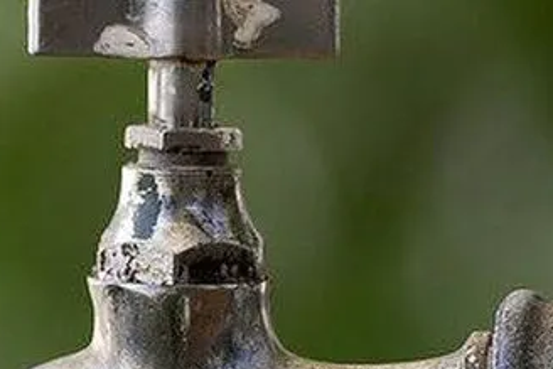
> please estimate depth for the metal nut @ (182, 139)
(Unit: cm)
41.0
> Guess how far the point at (218, 314) is from the lens. (Unit: cm)
41.1
> What depth would a depth sensor at the camera report for the point at (241, 248) in cm?
41.1
> Tell me the distance from the camera to the point at (309, 16). (Unit: cm)
41.5
> Compute the norm of the vector from the point at (218, 314) to the metal nut @ (182, 139). (Unit: cm)
2.6
> What's the camera's distance to the point at (216, 233) in cm?
40.9
